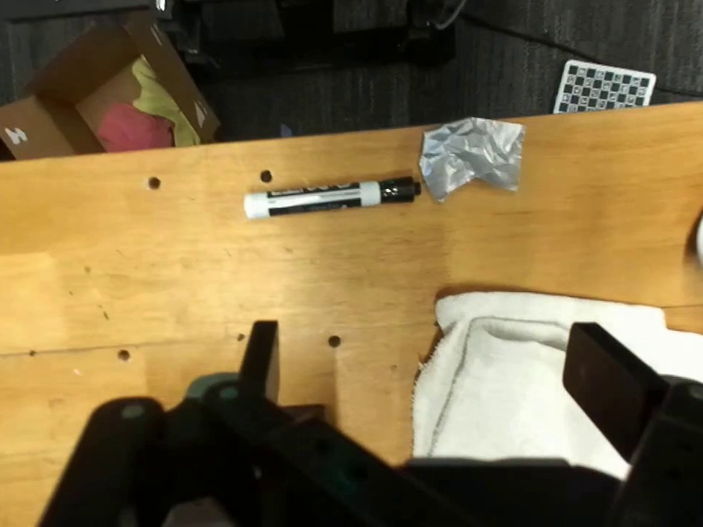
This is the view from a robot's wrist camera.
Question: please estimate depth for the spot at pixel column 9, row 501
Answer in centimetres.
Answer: The camera is 41.6 centimetres from the spot at pixel column 9, row 501.

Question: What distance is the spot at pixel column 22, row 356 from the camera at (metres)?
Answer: Around 0.395 metres.

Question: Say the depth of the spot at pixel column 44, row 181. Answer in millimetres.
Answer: 372 millimetres, roughly.

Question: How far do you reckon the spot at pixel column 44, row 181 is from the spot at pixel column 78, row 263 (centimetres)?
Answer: I'd say 6.2 centimetres.

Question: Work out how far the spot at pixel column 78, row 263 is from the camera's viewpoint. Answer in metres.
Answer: Somewhere near 0.383 metres.

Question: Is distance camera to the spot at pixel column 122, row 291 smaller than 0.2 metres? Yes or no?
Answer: no

